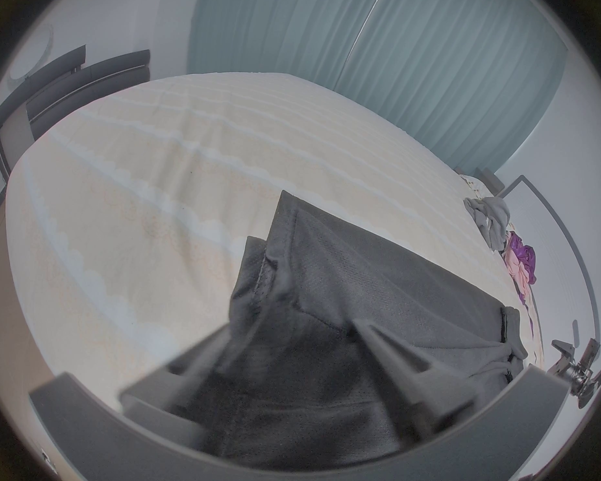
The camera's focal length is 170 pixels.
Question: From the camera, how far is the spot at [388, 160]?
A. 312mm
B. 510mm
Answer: A

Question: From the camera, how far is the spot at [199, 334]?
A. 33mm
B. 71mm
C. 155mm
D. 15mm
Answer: B

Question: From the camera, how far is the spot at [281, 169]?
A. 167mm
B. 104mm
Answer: A

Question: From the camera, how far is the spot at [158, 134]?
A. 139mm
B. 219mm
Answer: A

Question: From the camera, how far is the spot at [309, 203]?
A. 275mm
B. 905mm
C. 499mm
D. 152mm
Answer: D

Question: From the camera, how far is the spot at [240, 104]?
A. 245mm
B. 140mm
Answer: A

